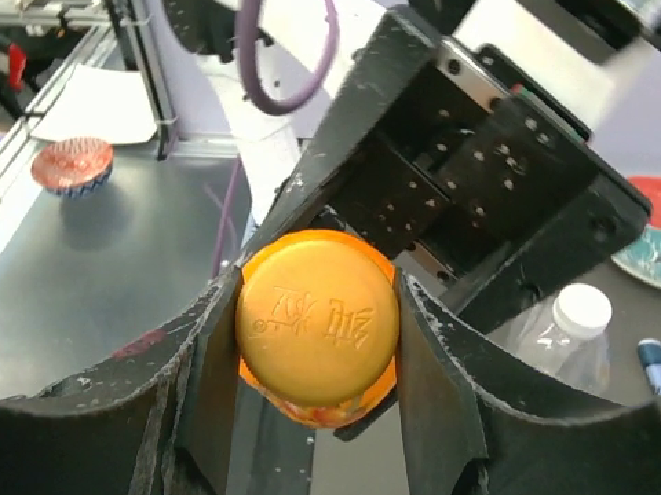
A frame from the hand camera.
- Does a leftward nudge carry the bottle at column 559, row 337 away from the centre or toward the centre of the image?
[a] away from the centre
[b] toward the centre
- b
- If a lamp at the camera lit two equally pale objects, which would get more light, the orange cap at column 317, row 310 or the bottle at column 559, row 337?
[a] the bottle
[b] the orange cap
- b
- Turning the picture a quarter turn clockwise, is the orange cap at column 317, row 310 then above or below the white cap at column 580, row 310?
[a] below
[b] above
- b
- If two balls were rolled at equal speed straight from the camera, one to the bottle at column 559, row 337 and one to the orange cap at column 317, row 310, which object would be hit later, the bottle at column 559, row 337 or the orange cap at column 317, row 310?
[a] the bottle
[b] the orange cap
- a
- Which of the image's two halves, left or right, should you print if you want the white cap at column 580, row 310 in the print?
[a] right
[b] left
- a
